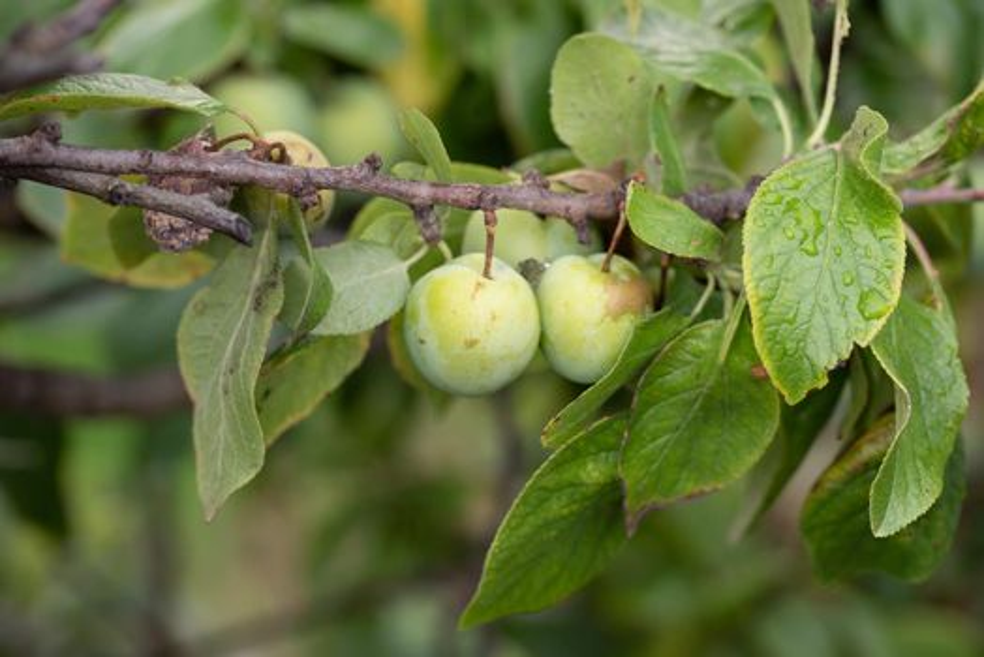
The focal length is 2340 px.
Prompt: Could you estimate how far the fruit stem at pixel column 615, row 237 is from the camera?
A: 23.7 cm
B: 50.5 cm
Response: B

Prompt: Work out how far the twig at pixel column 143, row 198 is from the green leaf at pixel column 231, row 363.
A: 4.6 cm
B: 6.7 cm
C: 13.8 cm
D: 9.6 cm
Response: A

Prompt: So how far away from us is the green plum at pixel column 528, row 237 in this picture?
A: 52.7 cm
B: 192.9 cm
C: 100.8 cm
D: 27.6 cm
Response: A

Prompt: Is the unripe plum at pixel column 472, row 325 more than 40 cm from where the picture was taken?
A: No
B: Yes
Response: B

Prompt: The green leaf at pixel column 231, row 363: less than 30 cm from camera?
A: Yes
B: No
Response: B

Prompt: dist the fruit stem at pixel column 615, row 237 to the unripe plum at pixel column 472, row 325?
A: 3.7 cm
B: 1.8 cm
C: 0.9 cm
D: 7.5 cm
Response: A

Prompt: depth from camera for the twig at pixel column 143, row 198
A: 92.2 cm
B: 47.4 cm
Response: B

